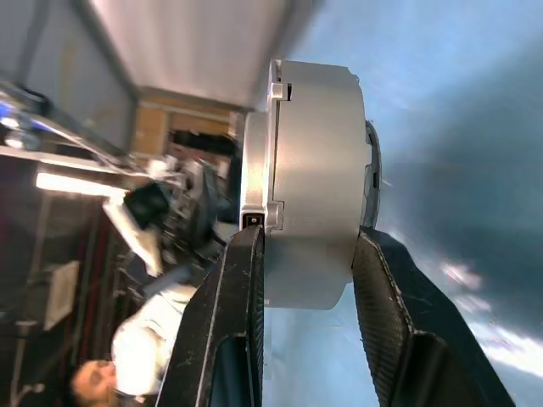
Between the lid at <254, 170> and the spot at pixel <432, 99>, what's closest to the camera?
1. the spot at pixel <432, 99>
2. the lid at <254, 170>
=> 2
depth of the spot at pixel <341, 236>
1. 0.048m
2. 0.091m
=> 2
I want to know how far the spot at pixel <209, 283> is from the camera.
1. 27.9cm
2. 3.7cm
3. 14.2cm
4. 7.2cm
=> 4
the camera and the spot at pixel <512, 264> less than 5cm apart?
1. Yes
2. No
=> 2
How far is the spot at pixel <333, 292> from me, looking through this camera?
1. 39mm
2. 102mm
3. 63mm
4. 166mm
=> 2
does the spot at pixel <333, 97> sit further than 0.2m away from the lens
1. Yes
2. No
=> 2
